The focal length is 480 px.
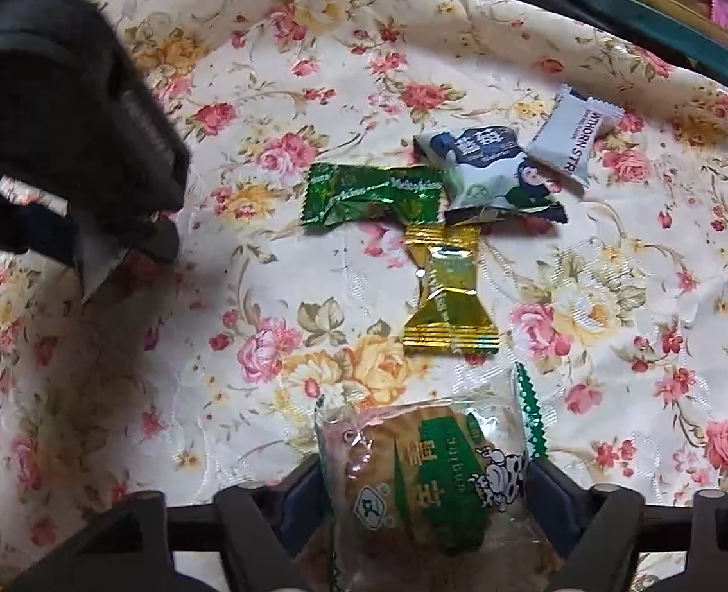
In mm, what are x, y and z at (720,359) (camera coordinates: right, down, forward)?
(155, 24, 166)

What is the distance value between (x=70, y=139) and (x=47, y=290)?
14.7 centimetres

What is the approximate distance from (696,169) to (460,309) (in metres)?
0.168

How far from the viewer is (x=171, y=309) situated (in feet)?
0.640

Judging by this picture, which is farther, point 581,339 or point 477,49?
point 477,49

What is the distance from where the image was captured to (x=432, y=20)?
0.723 feet

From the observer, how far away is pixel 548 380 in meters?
0.170

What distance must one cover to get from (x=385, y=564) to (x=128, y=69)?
14.5cm

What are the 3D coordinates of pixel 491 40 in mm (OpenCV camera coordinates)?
(62, -137, 221)

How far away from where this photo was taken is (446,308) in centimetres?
16.9

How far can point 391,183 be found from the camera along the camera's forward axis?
0.192 metres

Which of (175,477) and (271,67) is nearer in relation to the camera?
(175,477)

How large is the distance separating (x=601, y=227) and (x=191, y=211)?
18.8 cm

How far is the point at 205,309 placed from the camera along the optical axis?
0.635 ft

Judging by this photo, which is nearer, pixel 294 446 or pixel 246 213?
pixel 294 446

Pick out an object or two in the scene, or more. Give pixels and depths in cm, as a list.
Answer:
- gold candy (450, 293): 16.8 cm
- green candy (370, 193): 19.0 cm
- white bar (575, 135): 20.1 cm
- green label (427, 492): 12.1 cm

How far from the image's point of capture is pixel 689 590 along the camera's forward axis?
44 mm

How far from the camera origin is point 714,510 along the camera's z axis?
6.3 centimetres
